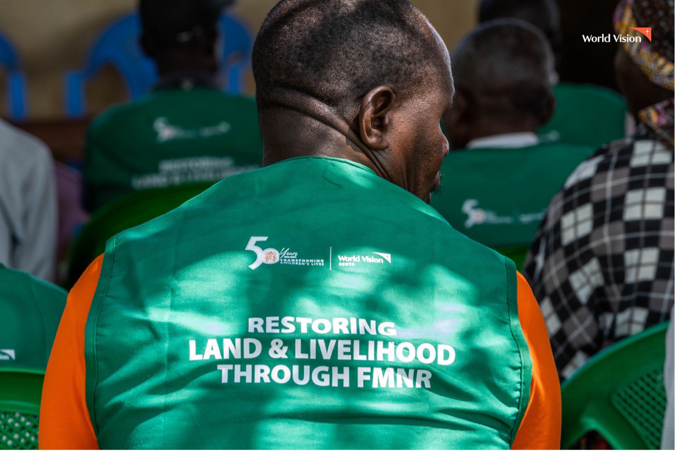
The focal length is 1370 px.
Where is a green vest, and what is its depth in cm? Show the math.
Position in the image: (305, 320)
Edges: (88, 317), (518, 327)
Size in pixels = √((518 − 88)² + (327 − 317)²) = 430 px
Real size ≈ 42.5 cm
Distance from the camera = focal length × real size ÷ size in pixels = 1370 × 42.5 ÷ 430 = 135.4 cm
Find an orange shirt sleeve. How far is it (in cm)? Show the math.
Position in the image: (69, 374)
Edges: (59, 449), (99, 257)
Size in pixels = √((99 − 59)² + (449 − 257)²) = 196 px
Real size ≈ 19.7 cm
Distance from the camera = focal length × real size ÷ size in pixels = 1370 × 19.7 ÷ 196 = 137.7 cm
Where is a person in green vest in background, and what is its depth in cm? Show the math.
Position in the image: (503, 137)
Edges: (497, 246), (507, 19)
Size in pixels = √((507 − 497)² + (246 − 19)²) = 227 px
Real size ≈ 42.6 cm
Distance from the camera = focal length × real size ÷ size in pixels = 1370 × 42.6 ÷ 227 = 257.1 cm
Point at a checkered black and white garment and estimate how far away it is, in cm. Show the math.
Position in the image: (607, 251)
Edges: (567, 377), (643, 131)
Size in pixels = √((643 − 567)² + (377 − 131)²) = 257 px
Real size ≈ 37.8 cm
Distance from the camera = focal length × real size ÷ size in pixels = 1370 × 37.8 ÷ 257 = 201.5 cm
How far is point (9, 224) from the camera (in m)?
2.634
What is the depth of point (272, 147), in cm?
153.9
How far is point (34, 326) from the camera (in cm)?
165.2
